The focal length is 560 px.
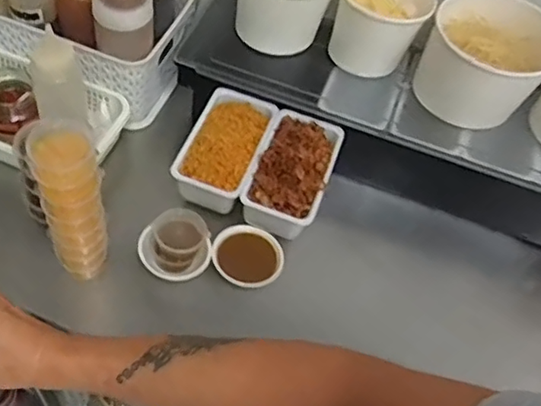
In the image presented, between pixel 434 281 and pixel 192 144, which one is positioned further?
pixel 434 281

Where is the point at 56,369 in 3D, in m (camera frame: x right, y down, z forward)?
(-0.157, 0.122, 0.388)

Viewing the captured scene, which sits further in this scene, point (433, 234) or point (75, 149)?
point (433, 234)

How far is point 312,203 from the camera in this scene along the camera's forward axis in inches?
22.82

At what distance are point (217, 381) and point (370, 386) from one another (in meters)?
0.100

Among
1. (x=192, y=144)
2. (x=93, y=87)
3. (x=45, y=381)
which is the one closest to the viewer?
(x=45, y=381)

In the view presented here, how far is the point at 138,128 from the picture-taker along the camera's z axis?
684 mm

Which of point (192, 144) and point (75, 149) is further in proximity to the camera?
point (192, 144)

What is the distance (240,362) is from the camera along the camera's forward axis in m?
0.383

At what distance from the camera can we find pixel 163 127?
70.2 cm

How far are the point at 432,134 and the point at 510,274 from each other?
17.9 cm

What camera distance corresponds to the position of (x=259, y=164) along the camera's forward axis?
592 millimetres

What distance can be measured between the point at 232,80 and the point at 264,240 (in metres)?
0.185

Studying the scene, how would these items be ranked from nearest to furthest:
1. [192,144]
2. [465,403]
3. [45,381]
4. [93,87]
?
1. [465,403]
2. [45,381]
3. [192,144]
4. [93,87]

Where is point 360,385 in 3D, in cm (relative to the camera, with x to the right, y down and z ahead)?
(5.5, 11.6, 36.2)

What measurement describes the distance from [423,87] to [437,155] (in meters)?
0.072

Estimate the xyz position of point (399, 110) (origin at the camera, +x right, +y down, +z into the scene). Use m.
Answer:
(0.133, -0.097, 0.644)

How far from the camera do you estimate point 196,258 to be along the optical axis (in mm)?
572

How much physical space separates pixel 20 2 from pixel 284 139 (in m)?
0.328

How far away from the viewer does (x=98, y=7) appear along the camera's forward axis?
0.579 metres

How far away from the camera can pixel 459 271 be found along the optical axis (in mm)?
670

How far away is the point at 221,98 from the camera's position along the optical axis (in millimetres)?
640

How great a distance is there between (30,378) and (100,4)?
15.05 inches
